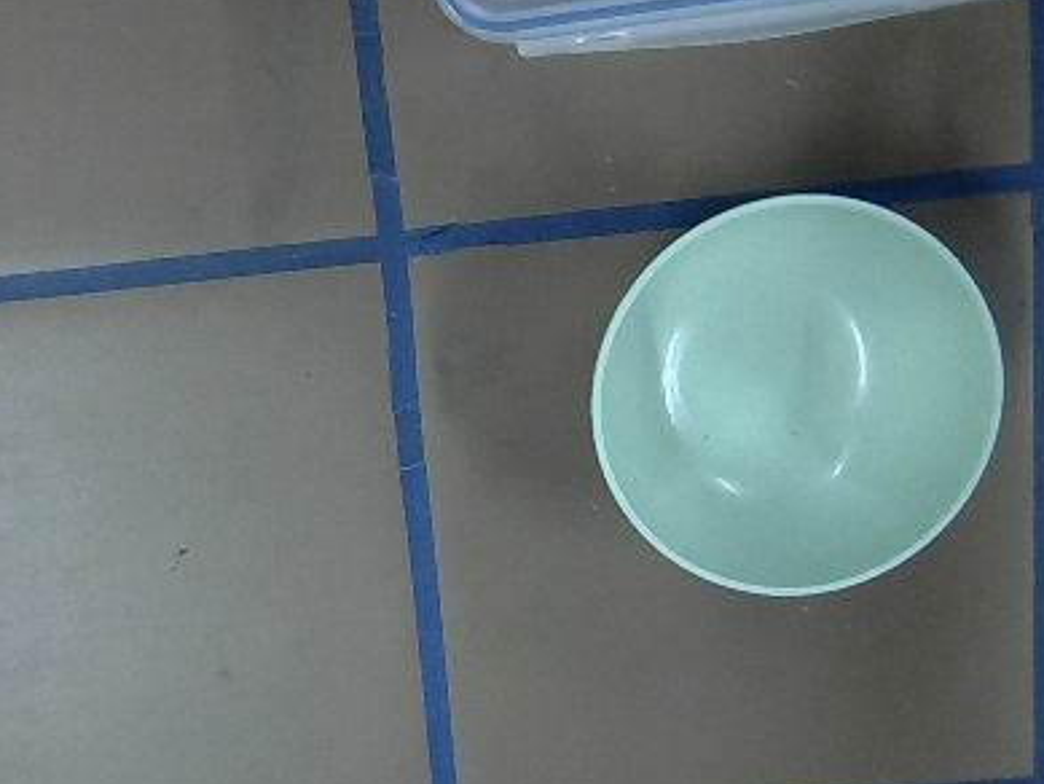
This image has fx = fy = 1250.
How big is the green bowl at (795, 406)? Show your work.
Actual size ≈ 13.3 cm
Edge pixels: (594, 396), (1002, 396)
Apparent size = 1002 - 594 = 408 px
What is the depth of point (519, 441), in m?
0.48
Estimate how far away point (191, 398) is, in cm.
47.8
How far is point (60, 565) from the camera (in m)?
0.49
